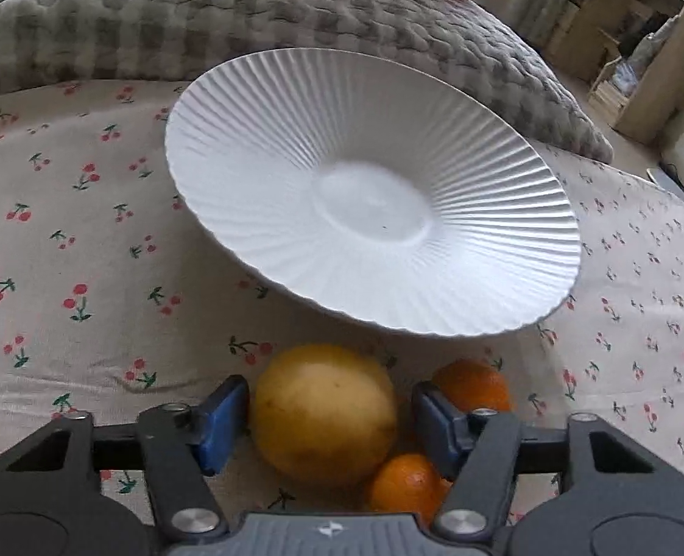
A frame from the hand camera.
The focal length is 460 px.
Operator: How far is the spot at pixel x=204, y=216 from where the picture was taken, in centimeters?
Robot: About 15.6 cm from the camera.
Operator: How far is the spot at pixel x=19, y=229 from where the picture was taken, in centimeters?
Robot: About 17.3 cm from the camera.
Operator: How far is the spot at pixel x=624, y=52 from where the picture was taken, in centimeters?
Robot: About 150.9 cm from the camera.
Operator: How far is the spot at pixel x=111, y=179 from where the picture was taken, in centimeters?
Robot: About 20.8 cm from the camera.
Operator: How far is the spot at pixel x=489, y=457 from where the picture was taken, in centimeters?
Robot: About 7.9 cm from the camera.
